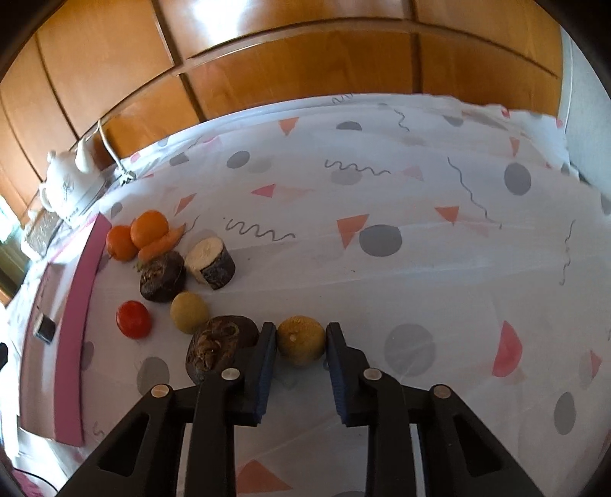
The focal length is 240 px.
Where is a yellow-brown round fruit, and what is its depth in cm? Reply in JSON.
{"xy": [301, 342], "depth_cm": 10.8}
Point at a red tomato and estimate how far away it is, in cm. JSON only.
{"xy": [132, 319], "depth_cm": 13.6}
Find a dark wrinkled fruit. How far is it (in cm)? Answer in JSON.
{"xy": [219, 344], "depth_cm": 11.1}
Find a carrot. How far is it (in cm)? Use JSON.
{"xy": [162, 244], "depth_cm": 18.7}
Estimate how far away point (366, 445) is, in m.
0.086
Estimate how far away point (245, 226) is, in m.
0.196
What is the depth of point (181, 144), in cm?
35.4
